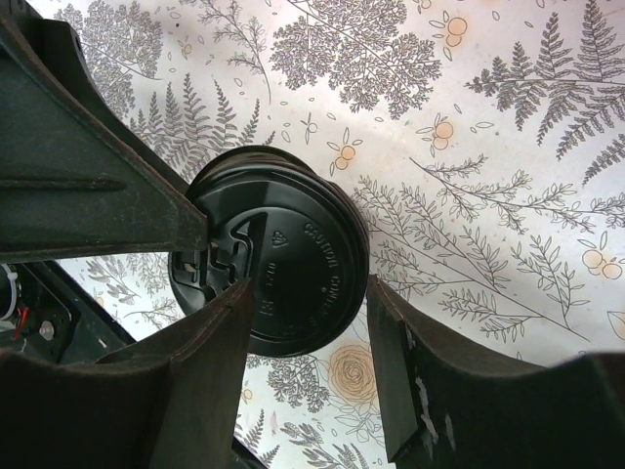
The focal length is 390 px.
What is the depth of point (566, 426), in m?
0.038
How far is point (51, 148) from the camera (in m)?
0.121
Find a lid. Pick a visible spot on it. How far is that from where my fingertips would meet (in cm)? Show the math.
Where the fingertips would meet: pixel (309, 288), depth: about 14.9 cm
Lid: pixel (293, 264), depth: about 15.8 cm
Forward = object depth - fingertip depth = 15.8 - 14.9 = 0.9 cm
Right of the fingertips: about -0.7 cm
Down from the fingertips: about -0.9 cm
Total distance = sqrt(forward^2 + right^2 + down^2) = sqrt(0.9^2 + (-0.7)^2 + (-0.9)^2) = 1.5 cm
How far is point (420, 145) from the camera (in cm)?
23.3
